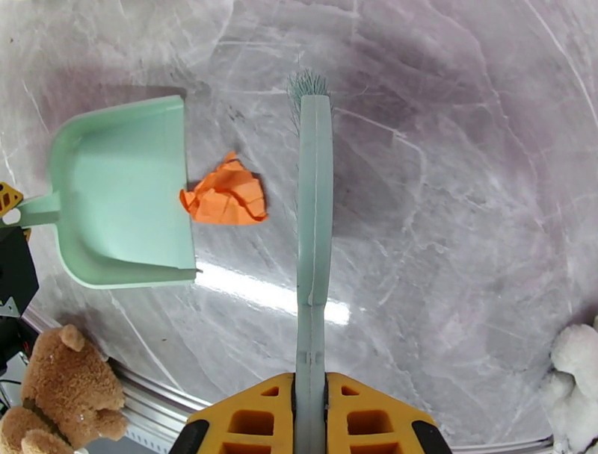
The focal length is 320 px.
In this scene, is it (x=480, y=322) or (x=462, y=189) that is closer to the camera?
(x=462, y=189)

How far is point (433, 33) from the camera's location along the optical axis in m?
0.183

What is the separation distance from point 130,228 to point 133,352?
14.4 centimetres

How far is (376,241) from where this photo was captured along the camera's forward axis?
22.3 cm

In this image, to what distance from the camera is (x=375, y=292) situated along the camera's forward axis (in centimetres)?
23.2

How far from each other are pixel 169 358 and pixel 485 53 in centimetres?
38.9

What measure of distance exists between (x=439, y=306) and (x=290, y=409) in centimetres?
19.5

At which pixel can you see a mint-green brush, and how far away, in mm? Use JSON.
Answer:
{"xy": [314, 217], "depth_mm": 86}

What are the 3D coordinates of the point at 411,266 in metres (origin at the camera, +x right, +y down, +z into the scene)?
(0.077, 0.028, 0.225)

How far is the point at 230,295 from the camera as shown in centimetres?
24.5

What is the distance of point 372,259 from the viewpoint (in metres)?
0.226

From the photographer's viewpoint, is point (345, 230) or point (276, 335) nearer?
point (345, 230)

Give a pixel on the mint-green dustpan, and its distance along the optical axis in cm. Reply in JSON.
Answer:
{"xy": [124, 198], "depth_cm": 23.1}

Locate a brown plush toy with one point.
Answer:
(56,387)

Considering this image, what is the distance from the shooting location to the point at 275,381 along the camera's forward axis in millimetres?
82

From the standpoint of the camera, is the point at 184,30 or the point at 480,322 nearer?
the point at 184,30

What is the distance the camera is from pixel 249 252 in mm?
234

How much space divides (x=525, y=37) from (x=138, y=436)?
642mm

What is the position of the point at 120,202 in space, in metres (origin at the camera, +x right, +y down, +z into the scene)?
(-0.158, -0.021, 0.232)

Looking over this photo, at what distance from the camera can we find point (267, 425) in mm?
72
